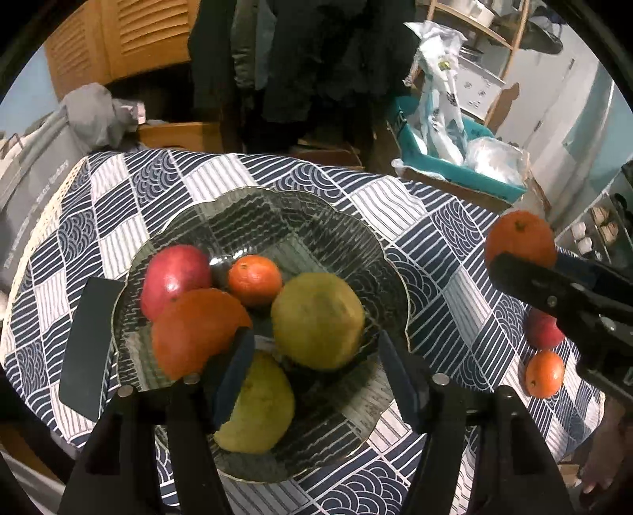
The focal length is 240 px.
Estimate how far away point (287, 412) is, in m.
0.141
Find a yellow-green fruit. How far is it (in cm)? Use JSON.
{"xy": [317, 315], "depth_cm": 15.1}
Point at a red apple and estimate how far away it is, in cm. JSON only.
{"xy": [179, 269], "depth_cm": 15.9}
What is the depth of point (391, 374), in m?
0.093
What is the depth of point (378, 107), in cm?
46.4
